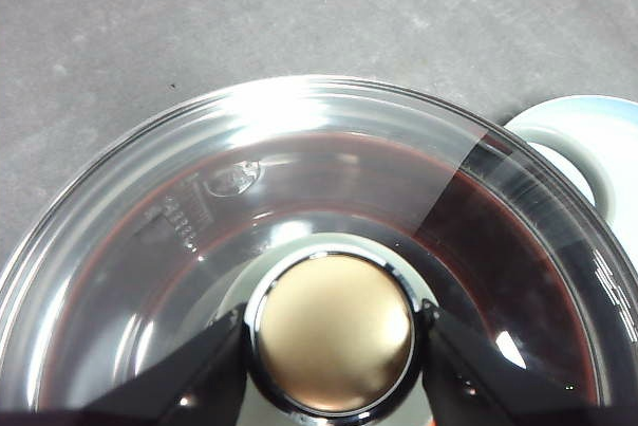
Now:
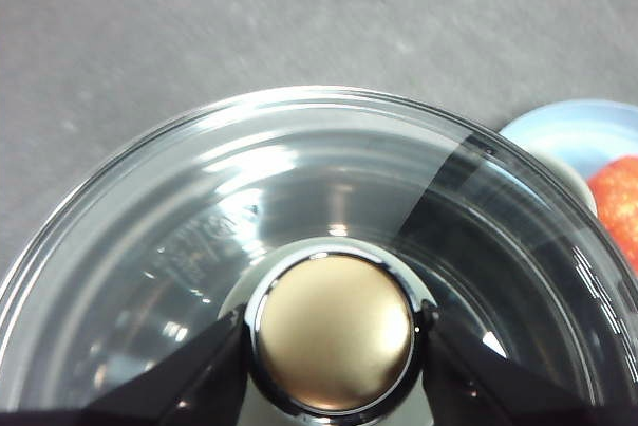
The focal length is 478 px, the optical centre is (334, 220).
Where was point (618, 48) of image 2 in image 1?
[635, 46]
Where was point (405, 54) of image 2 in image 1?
[419, 29]
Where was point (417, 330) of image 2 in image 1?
moved
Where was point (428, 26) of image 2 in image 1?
[445, 3]
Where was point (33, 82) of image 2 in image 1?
[23, 19]
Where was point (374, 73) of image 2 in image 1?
[386, 46]
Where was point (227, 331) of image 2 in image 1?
on the gripper
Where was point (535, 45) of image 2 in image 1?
[552, 35]
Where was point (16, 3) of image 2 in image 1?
out of view
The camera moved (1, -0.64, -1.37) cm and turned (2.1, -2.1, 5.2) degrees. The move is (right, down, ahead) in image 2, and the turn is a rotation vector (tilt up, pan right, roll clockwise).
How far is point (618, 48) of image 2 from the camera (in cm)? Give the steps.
Match in image 1: (635, 46)
Lens distortion: small
Without the rotation = (635, 46) rotated by (-2.1, 2.1, -5.2) degrees = (639, 34)
Shift in x = 639 - 618 = 21 px
Pixels from centre = 639 - 334 = 305 px
Depth = (focal length · move right - pixels from centre · move ahead) / shift = (478 · 1 - 305 · (-1.37)) / 21 = (478 - (-417.85)) / 21 = 895.85 / 21 = 42.7 cm
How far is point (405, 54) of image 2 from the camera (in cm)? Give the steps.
Match in image 1: (419, 29)
Lens distortion: small
Without the rotation = (419, 29) rotated by (-2.1, 2.1, -5.2) degrees = (419, 40)
Shift in x = 419 - 405 = 14 px
Pixels from centre = 419 - 334 = 85 px
Depth = (focal length · move right - pixels from centre · move ahead) / shift = (478 · 1 - 85 · (-1.37)) / 14 = (478 - (-116.45)) / 14 = 594.45 / 14 = 42.5 cm
